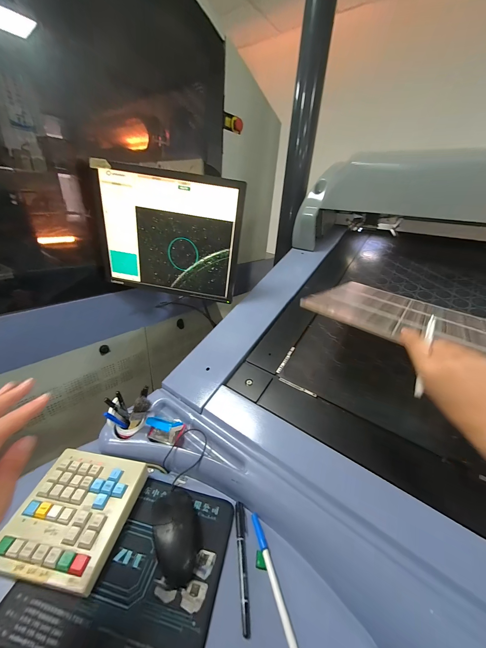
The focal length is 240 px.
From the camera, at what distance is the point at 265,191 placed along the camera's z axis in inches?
46.51

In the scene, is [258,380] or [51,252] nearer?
[258,380]

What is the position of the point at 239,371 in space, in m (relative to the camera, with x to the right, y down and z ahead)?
(-0.007, 0.106, 0.543)

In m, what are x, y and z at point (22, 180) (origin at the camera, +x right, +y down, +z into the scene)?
(-1.177, -0.765, 1.299)

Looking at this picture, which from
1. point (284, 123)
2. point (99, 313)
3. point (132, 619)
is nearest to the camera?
point (132, 619)

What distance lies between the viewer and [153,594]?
316mm

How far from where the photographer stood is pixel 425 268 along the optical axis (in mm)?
674

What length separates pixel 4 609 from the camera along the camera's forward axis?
0.988ft

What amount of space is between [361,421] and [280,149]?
3.822 ft

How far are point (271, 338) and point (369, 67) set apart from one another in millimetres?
1889

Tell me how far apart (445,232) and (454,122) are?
105.4 centimetres

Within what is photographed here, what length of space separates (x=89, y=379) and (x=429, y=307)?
106.0 cm

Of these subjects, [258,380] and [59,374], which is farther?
[59,374]

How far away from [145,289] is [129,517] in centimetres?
62.6

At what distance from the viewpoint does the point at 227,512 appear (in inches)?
15.84

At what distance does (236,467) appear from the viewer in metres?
0.418

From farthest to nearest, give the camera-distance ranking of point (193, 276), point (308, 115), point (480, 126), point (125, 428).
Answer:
point (480, 126) > point (308, 115) > point (193, 276) > point (125, 428)

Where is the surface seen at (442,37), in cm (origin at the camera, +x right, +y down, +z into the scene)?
(97.9, -140.3, 119.5)

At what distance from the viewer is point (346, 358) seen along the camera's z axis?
52.3 centimetres

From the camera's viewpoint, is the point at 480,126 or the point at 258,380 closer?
the point at 258,380

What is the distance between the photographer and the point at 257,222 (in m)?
1.253

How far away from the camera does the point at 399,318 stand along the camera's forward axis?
443mm

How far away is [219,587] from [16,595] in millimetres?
258
